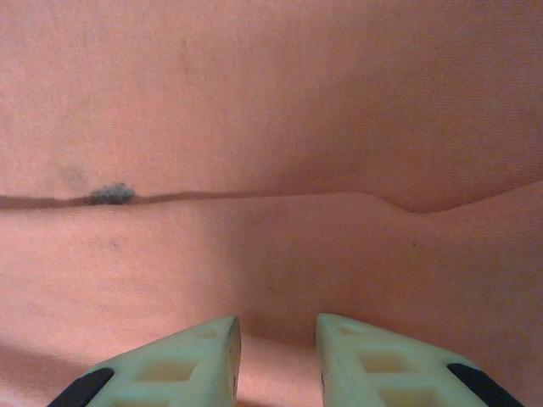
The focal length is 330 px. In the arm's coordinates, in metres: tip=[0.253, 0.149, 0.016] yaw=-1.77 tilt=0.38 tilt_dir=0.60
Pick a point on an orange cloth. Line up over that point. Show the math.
Orange cloth: pixel (321, 154)
Going straight down, the gripper lands at: (282, 320)
Error right in the image ≈ 0.011 m
Error up in the image ≈ 0.048 m
Image right, in the arm's axes = (cos(yaw), sin(yaw)) = (cos(-1.77), sin(-1.77)) = (-0.198, -0.980)
Image up, in the arm's axes = (-sin(yaw), cos(yaw)) = (0.980, -0.198)
Move = error right × image right + error up × image up = 0.011 × (-0.198, -0.980) + 0.048 × (0.980, -0.198) = (0.045, -0.020) m
New position = tip + move = (0.253, 0.149) + (0.045, -0.020) = (0.298, 0.129) m
Length of the move = √(0.045² + (-0.020)²) = 0.049 m
Lined up already (within 0.02 m)? 0.049 ≥ 0.02, so no
